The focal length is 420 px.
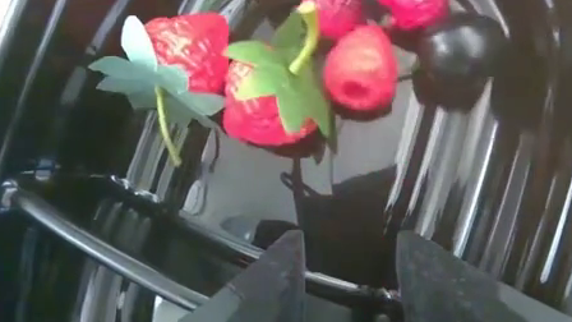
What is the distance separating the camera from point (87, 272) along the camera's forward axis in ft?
0.481

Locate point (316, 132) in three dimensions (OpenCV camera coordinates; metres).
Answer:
(0.010, -0.009, 0.139)

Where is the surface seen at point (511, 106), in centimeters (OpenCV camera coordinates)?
(6.9, -1.7, 12.2)

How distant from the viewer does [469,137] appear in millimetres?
128

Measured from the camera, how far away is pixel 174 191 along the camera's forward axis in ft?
0.505

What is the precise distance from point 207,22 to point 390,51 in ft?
0.190

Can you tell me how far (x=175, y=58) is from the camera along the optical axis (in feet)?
0.423

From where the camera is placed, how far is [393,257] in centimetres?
13.3

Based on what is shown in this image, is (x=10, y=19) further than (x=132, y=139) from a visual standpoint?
No

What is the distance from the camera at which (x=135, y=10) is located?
138 millimetres

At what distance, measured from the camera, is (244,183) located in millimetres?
149

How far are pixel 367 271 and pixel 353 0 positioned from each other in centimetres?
8.7

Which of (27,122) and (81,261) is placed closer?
(27,122)

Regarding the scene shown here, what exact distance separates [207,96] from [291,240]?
5.8 centimetres

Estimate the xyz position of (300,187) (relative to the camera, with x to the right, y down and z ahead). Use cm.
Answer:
(0.5, 0.9, 14.4)

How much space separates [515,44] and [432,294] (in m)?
0.085

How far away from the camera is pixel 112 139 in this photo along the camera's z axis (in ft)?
0.487

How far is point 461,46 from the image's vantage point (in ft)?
0.398

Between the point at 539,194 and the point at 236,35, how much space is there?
10.9 centimetres

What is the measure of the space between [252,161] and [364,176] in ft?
0.132
